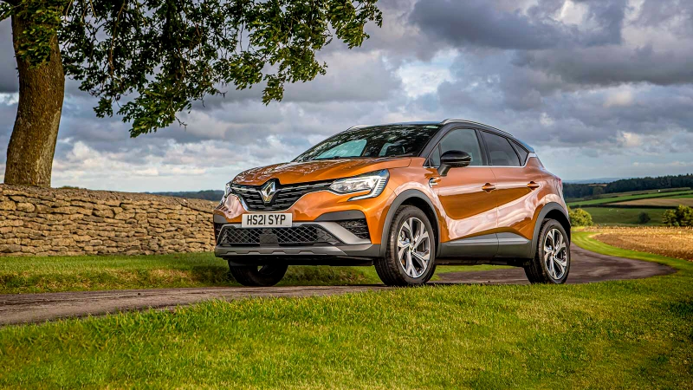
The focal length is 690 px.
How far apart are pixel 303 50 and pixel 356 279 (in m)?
6.75

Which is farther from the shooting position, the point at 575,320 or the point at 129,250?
the point at 129,250

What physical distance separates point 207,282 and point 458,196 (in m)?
7.11

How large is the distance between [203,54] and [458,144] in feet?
47.0

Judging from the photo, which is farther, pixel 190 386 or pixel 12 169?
pixel 12 169

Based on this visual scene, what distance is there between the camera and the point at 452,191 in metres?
8.92

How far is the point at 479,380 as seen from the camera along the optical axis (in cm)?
567

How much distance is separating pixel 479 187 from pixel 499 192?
51cm

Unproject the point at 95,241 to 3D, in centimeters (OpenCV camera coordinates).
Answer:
(-681, 126, 1884)

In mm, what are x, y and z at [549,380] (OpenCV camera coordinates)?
(1747, 1598, 5965)

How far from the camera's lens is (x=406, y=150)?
29.4 ft

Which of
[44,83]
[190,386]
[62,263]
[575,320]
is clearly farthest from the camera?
[44,83]

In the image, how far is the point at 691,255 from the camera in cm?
4791

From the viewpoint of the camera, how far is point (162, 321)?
5.81 m

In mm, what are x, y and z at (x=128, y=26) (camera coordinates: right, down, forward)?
(-6783, -5246, 21594)

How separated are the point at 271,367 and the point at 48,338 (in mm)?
1741

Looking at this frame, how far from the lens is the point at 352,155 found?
9.33m

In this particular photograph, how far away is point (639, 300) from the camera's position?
9.71 meters

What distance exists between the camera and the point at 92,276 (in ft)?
42.9

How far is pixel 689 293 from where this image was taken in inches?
439

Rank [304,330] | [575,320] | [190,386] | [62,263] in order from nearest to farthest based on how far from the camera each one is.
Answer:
1. [190,386]
2. [304,330]
3. [575,320]
4. [62,263]

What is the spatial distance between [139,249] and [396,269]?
1333cm

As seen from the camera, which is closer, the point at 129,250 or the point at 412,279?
the point at 412,279
